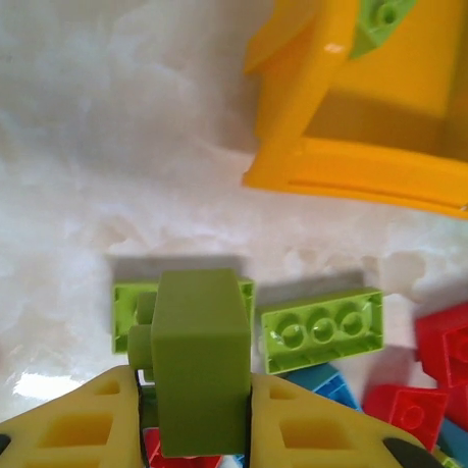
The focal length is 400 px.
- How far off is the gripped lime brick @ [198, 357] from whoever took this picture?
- 77 mm
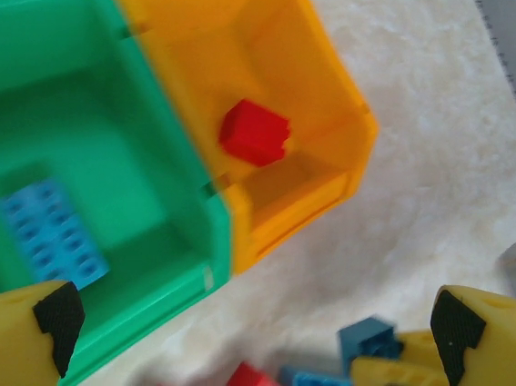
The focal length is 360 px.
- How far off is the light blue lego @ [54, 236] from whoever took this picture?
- 192 mm
